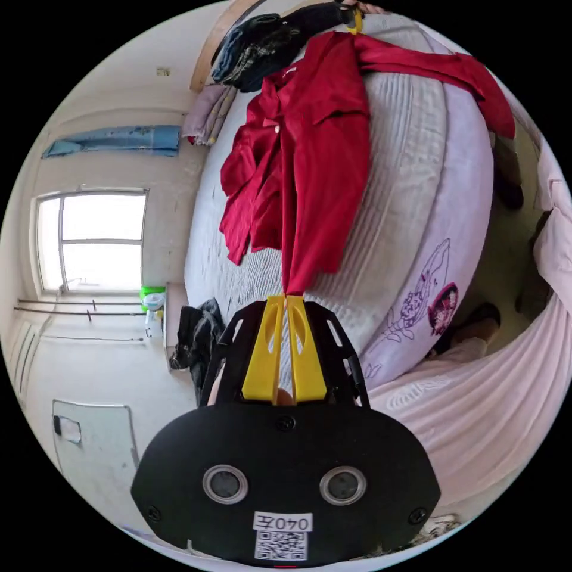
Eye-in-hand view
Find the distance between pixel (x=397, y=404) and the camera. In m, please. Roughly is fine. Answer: 0.12
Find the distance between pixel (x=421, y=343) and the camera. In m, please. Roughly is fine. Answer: 0.13
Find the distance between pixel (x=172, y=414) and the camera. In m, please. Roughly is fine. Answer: 0.93
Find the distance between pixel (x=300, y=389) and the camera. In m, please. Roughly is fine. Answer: 0.06
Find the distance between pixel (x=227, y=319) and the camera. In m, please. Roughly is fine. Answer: 0.51
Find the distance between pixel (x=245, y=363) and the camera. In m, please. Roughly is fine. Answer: 0.07
